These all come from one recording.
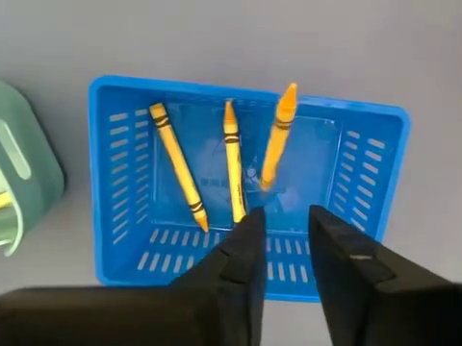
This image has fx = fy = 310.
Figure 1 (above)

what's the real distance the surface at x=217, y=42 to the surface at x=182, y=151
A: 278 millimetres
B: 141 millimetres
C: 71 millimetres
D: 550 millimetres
C
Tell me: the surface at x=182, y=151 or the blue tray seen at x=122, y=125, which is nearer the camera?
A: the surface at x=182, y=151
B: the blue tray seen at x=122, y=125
B
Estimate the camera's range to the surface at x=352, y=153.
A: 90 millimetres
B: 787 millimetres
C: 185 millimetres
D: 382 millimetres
C
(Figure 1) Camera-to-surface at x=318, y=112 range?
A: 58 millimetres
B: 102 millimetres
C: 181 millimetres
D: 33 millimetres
C
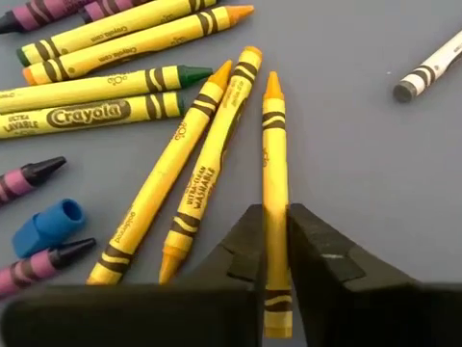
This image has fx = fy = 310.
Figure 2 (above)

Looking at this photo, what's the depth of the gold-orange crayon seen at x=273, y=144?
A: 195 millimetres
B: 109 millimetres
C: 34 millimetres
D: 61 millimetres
B
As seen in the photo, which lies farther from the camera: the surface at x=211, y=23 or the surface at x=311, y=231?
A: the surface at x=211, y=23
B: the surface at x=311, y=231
A
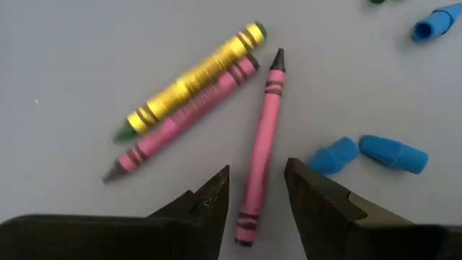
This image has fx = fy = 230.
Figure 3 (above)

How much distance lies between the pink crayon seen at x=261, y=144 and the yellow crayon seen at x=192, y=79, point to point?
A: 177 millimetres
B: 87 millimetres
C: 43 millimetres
C
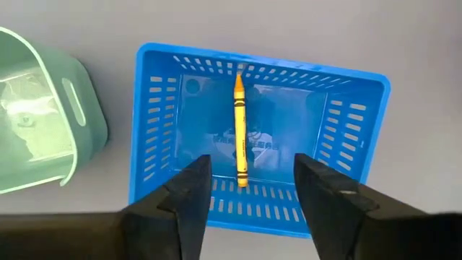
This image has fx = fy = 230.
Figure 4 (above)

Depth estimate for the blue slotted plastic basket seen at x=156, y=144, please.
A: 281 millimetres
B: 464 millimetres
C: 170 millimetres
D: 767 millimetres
C
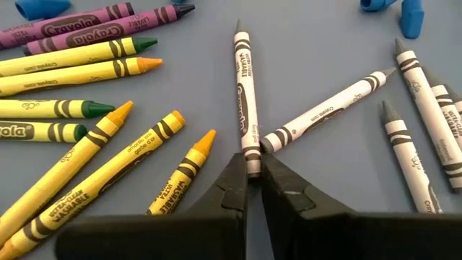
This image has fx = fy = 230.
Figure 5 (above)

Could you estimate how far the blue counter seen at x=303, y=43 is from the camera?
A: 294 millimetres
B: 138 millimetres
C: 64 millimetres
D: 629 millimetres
B
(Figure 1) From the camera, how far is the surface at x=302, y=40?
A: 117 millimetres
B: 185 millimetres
B
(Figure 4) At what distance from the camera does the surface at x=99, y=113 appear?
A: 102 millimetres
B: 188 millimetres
B
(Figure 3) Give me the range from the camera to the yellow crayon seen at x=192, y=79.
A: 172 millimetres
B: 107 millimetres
B
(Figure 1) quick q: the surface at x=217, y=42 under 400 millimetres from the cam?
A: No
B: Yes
B
